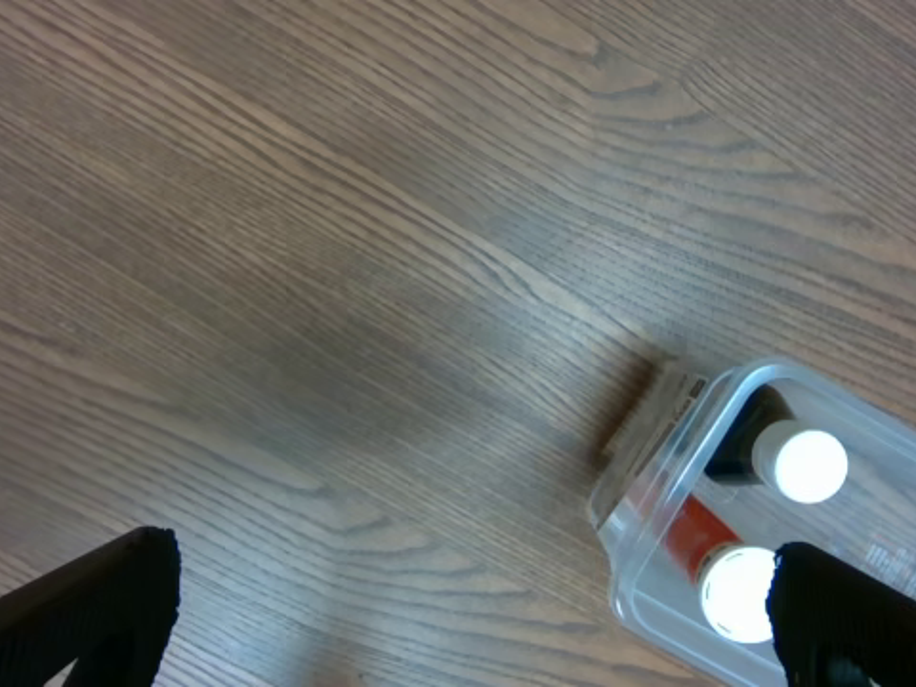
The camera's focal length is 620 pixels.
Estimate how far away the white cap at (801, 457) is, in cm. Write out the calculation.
Physical span ≈ 2.8 cm
Endpoints: (784, 493), (815, 430)
Apparent span = sqrt((815 - 784)^2 + (493 - 430)^2) = 70 px
Distance = focal length * physical span / apparent span = 620 * 2.8 / 70 = 24.8 cm
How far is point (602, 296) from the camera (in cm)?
34.4
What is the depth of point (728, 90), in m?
0.336
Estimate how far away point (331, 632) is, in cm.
35.5
